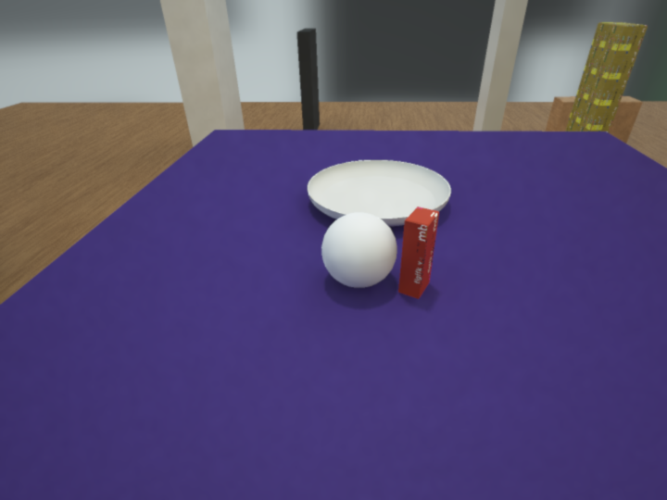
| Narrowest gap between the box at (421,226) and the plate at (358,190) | 61 mm |
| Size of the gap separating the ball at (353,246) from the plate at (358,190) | 38 mm |
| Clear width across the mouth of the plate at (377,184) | 148 mm |
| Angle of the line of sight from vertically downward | 57° |
